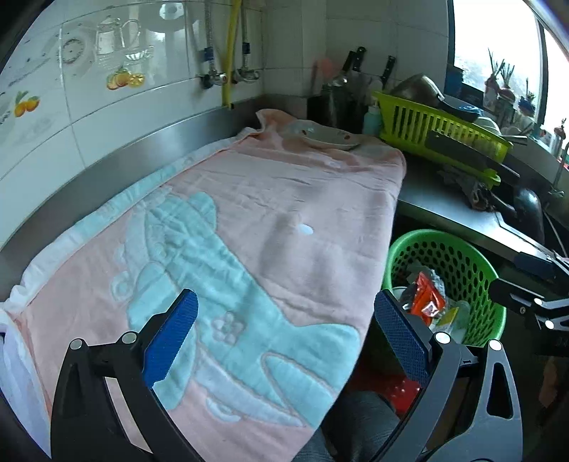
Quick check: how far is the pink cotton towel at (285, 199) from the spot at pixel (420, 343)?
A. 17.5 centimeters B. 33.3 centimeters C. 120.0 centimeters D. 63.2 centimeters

B. 33.3 centimeters

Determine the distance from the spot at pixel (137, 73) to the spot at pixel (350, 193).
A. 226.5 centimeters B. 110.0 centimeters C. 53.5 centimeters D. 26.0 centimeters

C. 53.5 centimeters

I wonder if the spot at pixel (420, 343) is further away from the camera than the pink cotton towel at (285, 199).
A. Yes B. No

B. No

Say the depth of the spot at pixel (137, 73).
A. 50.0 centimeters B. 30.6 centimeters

B. 30.6 centimeters

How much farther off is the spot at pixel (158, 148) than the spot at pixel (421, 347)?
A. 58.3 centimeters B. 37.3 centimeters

B. 37.3 centimeters

